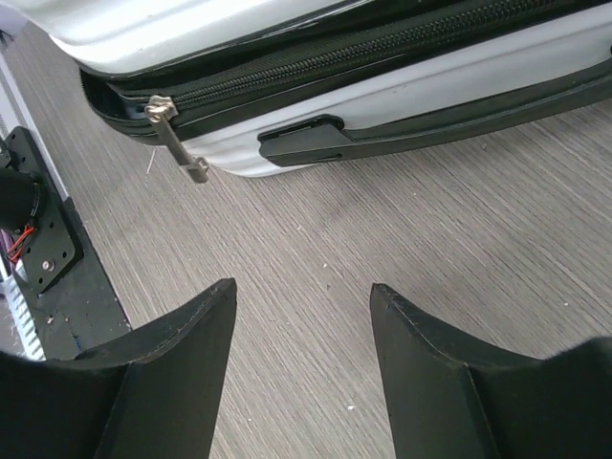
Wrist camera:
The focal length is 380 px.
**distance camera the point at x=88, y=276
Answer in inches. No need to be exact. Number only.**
14

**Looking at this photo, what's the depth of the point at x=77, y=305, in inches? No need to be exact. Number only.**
14

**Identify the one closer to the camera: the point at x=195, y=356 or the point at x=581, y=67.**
point at x=195, y=356

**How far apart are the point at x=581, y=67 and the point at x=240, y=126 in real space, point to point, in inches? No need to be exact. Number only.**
6

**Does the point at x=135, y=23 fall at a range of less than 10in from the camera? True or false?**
true

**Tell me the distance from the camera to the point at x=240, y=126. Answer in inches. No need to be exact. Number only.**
8

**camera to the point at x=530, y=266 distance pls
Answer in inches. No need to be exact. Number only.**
8

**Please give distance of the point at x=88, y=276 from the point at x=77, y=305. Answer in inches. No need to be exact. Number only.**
1

